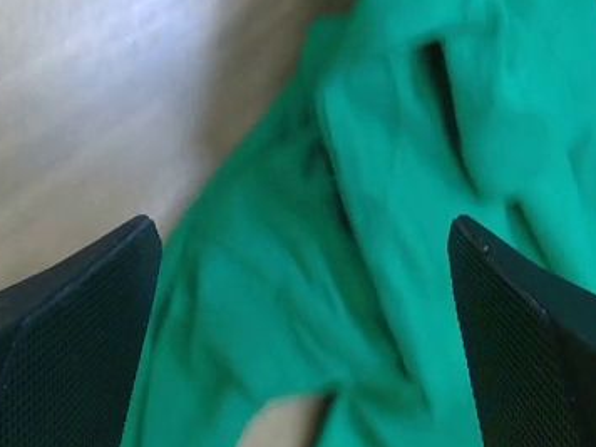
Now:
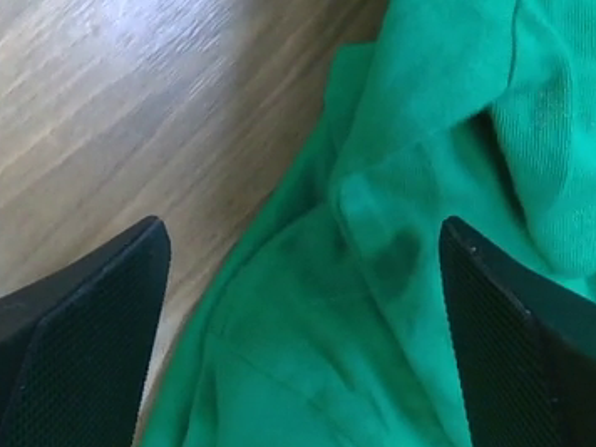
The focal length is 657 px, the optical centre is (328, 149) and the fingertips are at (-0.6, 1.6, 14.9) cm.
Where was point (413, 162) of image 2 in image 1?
[382, 72]
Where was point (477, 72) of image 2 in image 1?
[438, 2]
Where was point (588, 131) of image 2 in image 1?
[512, 71]
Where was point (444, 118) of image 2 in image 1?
[411, 31]
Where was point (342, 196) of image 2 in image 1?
[325, 97]
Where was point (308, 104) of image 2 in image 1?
[284, 65]
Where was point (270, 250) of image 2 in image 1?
[250, 167]
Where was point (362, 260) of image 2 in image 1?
[335, 155]
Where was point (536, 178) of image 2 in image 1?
[468, 96]
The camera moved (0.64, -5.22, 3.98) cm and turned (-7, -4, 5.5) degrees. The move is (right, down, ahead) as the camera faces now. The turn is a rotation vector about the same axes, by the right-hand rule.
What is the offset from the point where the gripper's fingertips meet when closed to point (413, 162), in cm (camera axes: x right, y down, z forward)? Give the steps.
Same point in image 1: (382, 72)
Lens distortion: small
Corrected for the turn = (382, 72) rotated by (7, 4, -5.5) degrees = (418, -19)
Disparity in y = -19 - 162 = -181 px
Pixels from centre = -19 - 149 = -168 px
Depth = (focal length * move down - pixels from centre * move ahead) / disparity = (657 * (-5.22) - (-168) * 3.98) / (-181) = (-3429.54 - (-668.64)) / (-181) = -2760.9 / (-181) = 15.3 cm
Right of the camera = (x - centre x) * depth / focal length = (413 - 328) * 15.3 / 657 = 2.0 cm
Down from the camera = (y - centre y) * depth / focal length = (162 - 149) * 15.3 / 657 = 0.3 cm
Offset = (right, down, depth) - fingertips = (2.0, 0.3, 15.3) - (-0.6, 1.6, 14.9) = (2.6, -1.3, 0.4) cm
Between the fingers? maybe
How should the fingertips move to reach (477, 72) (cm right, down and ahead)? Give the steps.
Same point in image 1: (438, 2)
Lens distortion: small
Corrected for the turn = (438, 2) rotated by (7, 4, -5.5) degrees = (471, -101)
Disparity in y = -101 - 72 = -173 px
Pixels from centre = -101 - 149 = -250 px
Depth = (focal length * move down - pixels from centre * move ahead) / disparity = (657 * (-5.22) - (-250) * 3.98) / (-173) = (-3429.54 - (-995)) / (-173) = -2434.54 / (-173) = 14.1 cm
Right of the camera = (x - centre x) * depth / focal length = (477 - 328) * 14.1 / 657 = 3.2 cm
Down from the camera = (y - centre y) * depth / focal length = (72 - 149) * 14.1 / 657 = -1.7 cm
Offset = (right, down, depth) - fingertips = (3.2, -1.7, 14.1) - (-0.6, 1.6, 14.9) = (3.8, -3.3, -0.8) cm
Between the fingers? no
